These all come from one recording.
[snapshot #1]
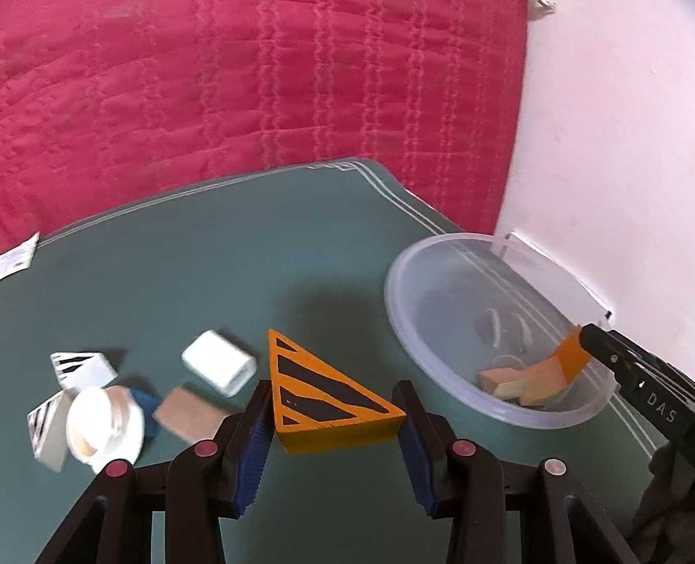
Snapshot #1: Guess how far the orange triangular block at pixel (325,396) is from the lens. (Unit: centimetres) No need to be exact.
Looks like 10 cm.
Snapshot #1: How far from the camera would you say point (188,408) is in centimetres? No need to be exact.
Depth: 17 cm.
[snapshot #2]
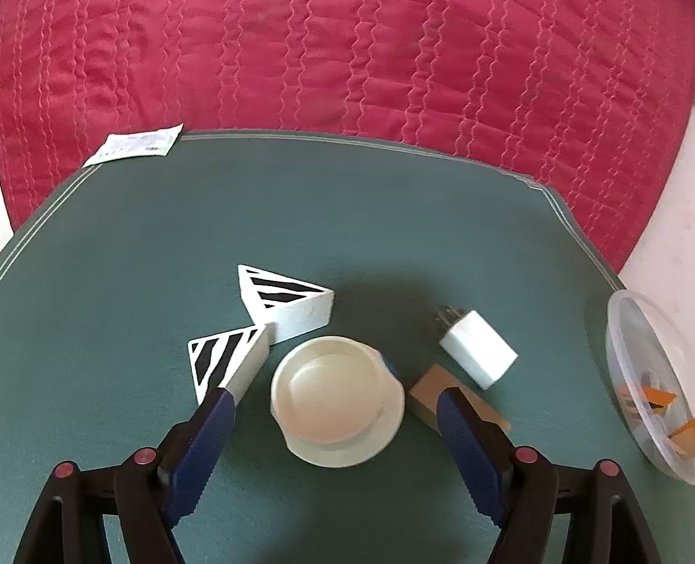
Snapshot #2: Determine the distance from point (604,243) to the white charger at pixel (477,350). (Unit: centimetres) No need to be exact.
They're about 77 cm apart.
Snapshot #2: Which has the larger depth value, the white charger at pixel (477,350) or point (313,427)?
the white charger at pixel (477,350)
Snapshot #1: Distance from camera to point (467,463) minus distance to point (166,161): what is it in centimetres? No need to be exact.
Something like -38 cm.
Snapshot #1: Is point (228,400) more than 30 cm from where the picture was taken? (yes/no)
No.
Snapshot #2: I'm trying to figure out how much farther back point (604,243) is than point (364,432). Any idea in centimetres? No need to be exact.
Something like 51 cm.
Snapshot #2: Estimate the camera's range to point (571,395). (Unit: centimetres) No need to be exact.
Estimated at 18 cm.
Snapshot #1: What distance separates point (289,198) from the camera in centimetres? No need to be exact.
Point (289,198) sits about 44 cm away.
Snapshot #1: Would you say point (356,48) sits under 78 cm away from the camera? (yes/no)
Yes.
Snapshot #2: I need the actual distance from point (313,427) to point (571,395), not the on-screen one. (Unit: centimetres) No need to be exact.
Estimated: 19 cm.
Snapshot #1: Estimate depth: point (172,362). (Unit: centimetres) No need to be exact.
It's 22 cm away.
